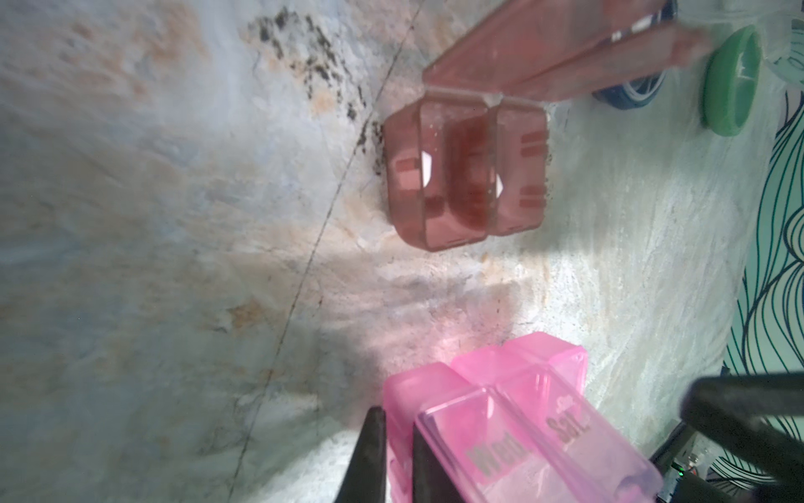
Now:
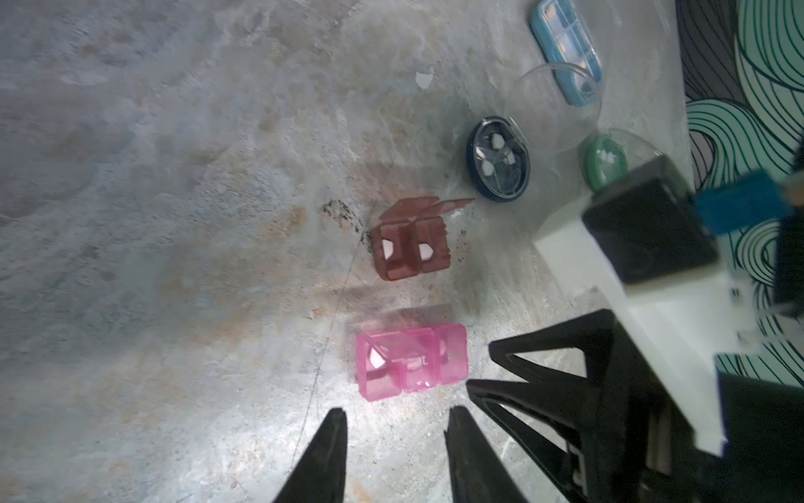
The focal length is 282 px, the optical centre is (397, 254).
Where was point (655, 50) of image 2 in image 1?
out of view
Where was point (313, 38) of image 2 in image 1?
out of view
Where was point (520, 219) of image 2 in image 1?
[622, 149]
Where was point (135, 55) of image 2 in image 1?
out of view
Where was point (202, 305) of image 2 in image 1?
out of view
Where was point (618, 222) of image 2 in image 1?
moved
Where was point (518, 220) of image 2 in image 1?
[619, 150]
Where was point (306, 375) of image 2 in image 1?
[215, 454]
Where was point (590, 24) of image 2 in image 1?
out of view
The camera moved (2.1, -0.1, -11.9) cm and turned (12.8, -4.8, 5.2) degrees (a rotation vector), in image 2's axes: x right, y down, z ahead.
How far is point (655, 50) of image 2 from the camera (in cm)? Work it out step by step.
In image 1: out of view, so can't triangulate
Estimated depth ≈ 46.4 cm
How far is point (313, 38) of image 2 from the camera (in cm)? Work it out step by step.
In image 1: out of view, so can't triangulate
Estimated depth ≈ 20.7 cm
